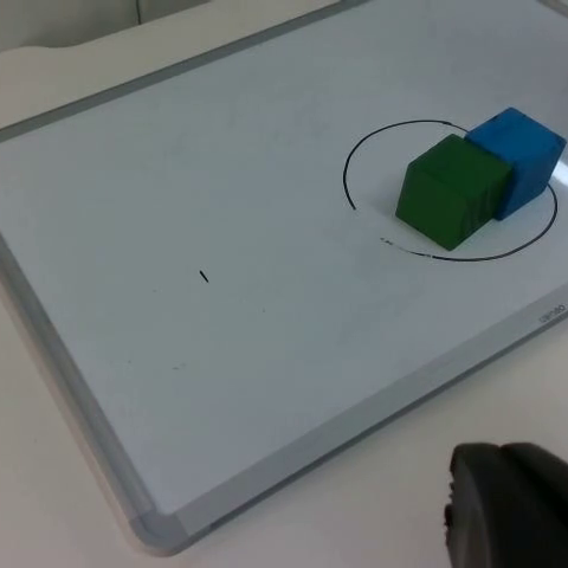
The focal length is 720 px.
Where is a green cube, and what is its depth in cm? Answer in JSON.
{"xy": [454, 184], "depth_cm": 48.4}
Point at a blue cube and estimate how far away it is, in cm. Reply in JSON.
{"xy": [512, 136], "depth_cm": 50.8}
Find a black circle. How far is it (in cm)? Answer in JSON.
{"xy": [424, 121], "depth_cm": 60.4}
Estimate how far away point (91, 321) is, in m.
0.486
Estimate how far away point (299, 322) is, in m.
0.477
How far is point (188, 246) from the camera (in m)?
0.525
